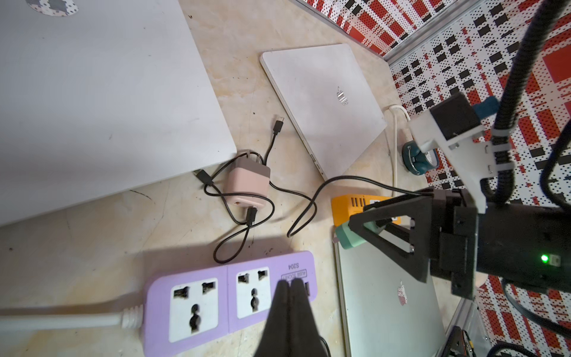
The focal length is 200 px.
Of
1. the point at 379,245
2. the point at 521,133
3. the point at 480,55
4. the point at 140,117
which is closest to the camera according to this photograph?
the point at 140,117

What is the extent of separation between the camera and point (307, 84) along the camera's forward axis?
0.339m

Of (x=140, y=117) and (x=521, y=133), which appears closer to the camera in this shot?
(x=140, y=117)

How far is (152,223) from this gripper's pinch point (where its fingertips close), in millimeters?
139

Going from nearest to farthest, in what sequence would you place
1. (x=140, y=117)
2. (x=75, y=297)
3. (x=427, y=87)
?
(x=75, y=297), (x=140, y=117), (x=427, y=87)

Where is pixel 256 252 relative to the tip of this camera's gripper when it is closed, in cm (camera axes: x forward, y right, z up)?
(12.8, -3.4, -2.9)

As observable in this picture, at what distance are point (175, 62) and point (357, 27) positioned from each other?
1.861ft

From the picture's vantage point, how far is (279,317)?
0.071m

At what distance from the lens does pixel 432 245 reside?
164mm

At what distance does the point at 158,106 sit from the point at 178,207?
0.089 metres

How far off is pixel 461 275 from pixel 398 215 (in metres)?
0.057

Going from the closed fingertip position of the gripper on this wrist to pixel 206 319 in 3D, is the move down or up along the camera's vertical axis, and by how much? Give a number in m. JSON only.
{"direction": "down", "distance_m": 0.052}

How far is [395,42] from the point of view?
65.7 cm

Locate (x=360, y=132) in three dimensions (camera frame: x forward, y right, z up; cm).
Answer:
(41.1, 14.9, 8.3)

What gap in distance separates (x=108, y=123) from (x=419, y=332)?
1.714 feet

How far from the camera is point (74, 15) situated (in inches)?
6.35

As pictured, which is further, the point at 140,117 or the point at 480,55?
the point at 480,55

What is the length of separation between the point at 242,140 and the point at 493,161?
241 millimetres

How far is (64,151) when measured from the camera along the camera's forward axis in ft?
0.458

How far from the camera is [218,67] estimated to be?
252 millimetres

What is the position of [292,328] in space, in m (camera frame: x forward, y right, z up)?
(0.067, 0.002, -0.048)

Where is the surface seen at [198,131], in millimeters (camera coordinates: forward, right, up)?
(202, -89, 42)

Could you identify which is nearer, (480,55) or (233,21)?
(233,21)

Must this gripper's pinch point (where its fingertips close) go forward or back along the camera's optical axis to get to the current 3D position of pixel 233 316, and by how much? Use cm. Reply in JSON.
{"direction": "forward", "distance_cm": 6.8}

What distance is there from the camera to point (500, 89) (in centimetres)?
53.3

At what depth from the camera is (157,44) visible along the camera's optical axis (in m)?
0.198

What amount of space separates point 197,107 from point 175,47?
6.4 cm
